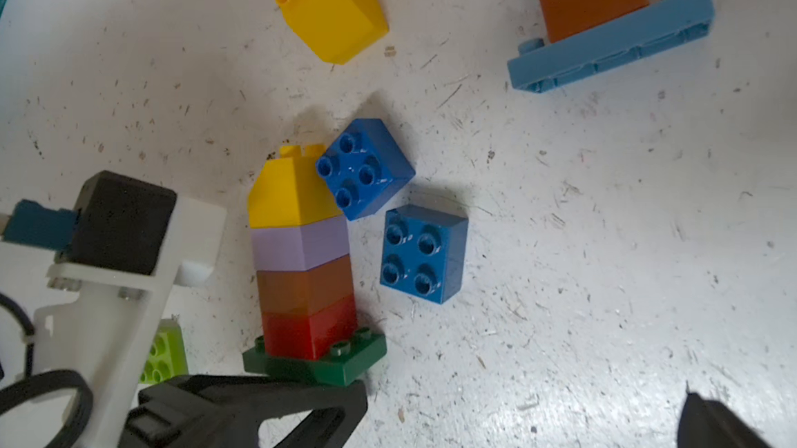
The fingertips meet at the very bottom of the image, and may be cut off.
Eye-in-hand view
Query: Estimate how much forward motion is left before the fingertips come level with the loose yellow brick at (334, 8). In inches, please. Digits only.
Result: 5.7
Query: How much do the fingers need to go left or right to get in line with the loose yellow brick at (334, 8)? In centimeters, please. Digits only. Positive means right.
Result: -5.5
